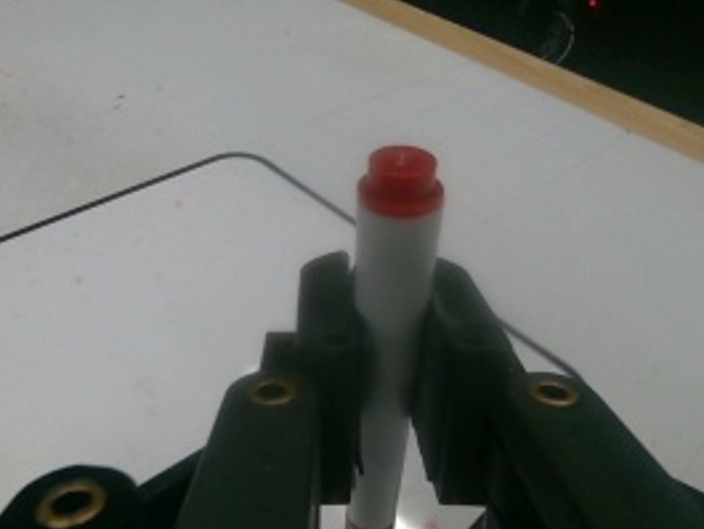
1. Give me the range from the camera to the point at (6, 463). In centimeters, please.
15.7 cm
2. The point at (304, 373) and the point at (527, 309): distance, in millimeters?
175 mm
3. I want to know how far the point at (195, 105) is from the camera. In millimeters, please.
331 mm
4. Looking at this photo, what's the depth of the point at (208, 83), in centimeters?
35.3 cm
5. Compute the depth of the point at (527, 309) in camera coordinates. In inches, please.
9.2 in
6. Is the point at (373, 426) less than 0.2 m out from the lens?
Yes
